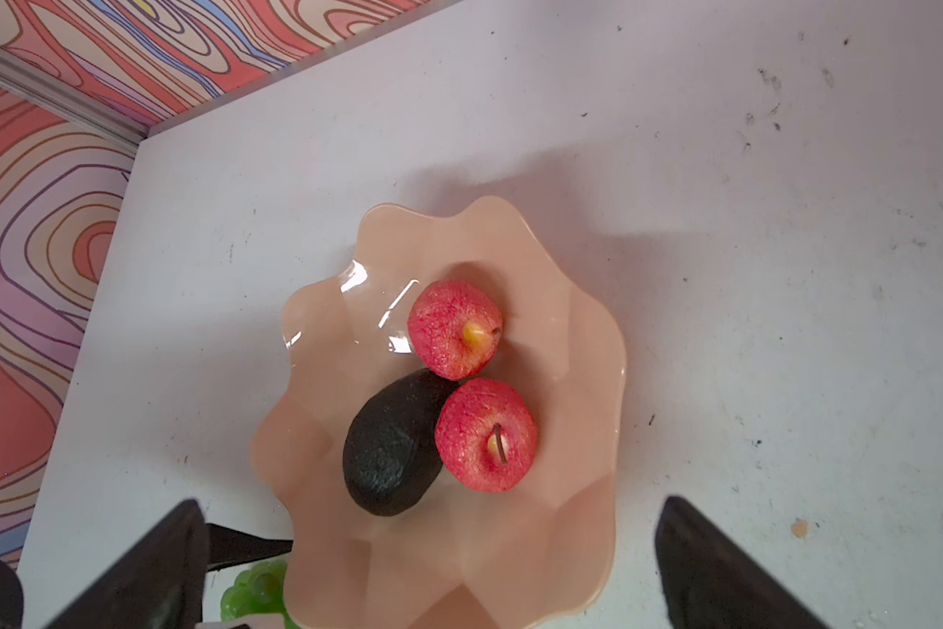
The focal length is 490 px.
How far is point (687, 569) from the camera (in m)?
0.084
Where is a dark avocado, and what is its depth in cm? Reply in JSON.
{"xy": [390, 440], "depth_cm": 29.1}
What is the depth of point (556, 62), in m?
0.383
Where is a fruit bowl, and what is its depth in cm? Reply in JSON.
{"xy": [439, 580], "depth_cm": 27.9}
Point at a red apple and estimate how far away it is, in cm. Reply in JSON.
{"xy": [487, 432], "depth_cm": 26.3}
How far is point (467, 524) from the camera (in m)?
0.293
